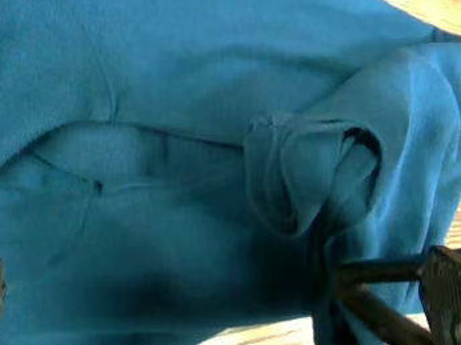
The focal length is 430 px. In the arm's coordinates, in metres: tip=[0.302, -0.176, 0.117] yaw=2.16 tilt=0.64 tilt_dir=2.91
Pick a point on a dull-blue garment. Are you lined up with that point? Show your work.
Dull-blue garment: pixel (103, 93)
Where the gripper would land, going straight down: (91, 180)
Gap right in the picture: about 0.002 m
Gap up in the picture: about 0.039 m
Picture right, in the arm's axes = (cos(yaw), sin(yaw)) = (cos(2.16), sin(2.16)) = (-0.556, 0.831)
Picture up, in the arm's axes = (-sin(yaw), cos(yaw)) = (-0.831, -0.556)
Move = gap right * picture right + gap up * picture up = 0.002 * (-0.556, 0.831) + 0.039 * (-0.831, -0.556) = (-0.034, -0.020) m
New position = tip + move = (0.302, -0.176) + (-0.034, -0.020) = (0.268, -0.196) m
Length of the move = sqrt((-0.034)^2 + (-0.020)^2) = 0.039 m
Lined up (within 0.02 m)? 0.039 >= 0.02, so no
